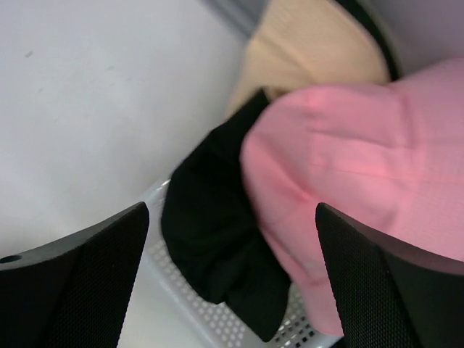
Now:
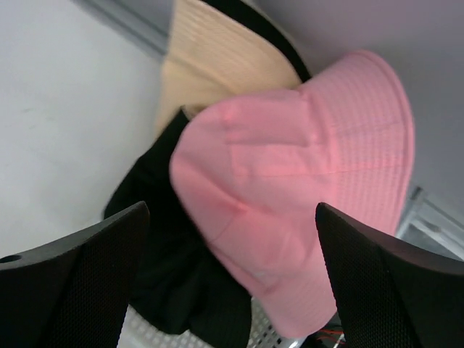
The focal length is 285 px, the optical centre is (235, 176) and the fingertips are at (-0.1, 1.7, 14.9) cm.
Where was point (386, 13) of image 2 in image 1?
out of view
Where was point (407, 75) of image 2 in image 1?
out of view
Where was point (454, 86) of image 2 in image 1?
out of view
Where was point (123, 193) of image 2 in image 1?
[192, 162]
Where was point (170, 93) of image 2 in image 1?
[252, 72]
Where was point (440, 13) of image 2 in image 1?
out of view
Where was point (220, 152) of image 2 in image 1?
[300, 138]
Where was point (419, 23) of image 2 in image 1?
out of view
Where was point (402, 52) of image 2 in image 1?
out of view
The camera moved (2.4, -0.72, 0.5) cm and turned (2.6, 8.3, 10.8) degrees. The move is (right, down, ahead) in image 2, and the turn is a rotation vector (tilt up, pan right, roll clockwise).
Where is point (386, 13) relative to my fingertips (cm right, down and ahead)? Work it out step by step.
In image 1: out of view, so can't triangulate
Depth by eye ≈ 22.4 cm
Right of the camera ≈ 12.0 cm
Down from the camera ≈ -13.0 cm
From the fingertips = (right, down, depth) - fingertips = (12.0, -13.0, 22.4) - (-0.1, 1.7, 14.9) = (12.1, -14.7, 7.5) cm
Between the fingers? no
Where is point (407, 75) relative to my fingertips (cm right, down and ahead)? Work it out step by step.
In image 1: out of view, so can't triangulate
Depth by eye ≈ 26.2 cm
Right of the camera ≈ 16.1 cm
Down from the camera ≈ -9.4 cm
From the fingertips = (right, down, depth) - fingertips = (16.1, -9.4, 26.2) - (-0.1, 1.7, 14.9) = (16.2, -11.1, 11.3) cm
Between the fingers? no
